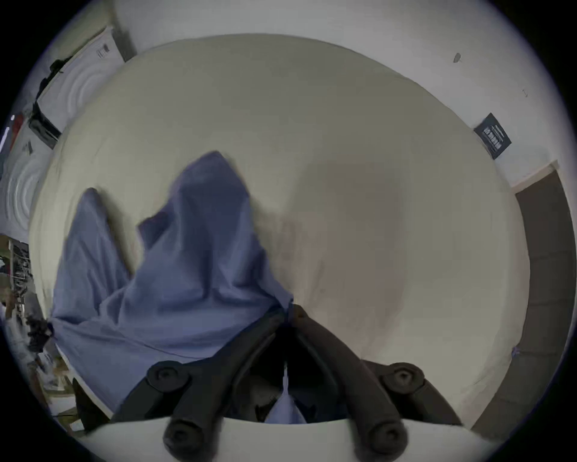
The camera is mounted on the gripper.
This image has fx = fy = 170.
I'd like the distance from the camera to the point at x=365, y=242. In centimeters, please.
Looks like 14.3cm.
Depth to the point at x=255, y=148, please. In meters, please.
Maybe 0.158m.
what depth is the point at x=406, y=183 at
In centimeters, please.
I'd say 16.4cm.
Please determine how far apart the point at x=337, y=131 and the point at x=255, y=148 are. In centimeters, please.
I'd say 9.7cm.
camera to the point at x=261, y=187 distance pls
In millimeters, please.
148mm or so.
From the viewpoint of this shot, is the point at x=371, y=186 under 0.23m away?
yes
